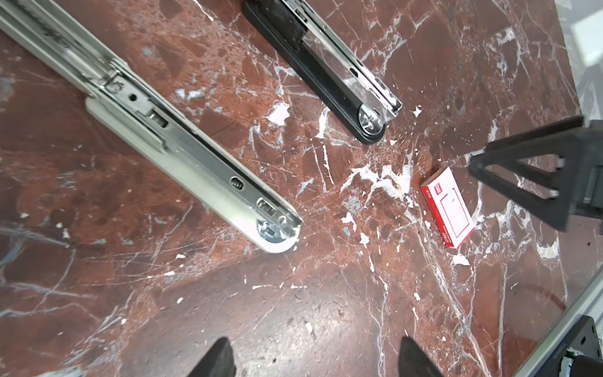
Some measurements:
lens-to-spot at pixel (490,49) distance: 0.37 m
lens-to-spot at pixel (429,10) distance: 0.32 m
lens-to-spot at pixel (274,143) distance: 0.23 m
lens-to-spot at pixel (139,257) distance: 0.18 m
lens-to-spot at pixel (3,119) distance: 0.16 m
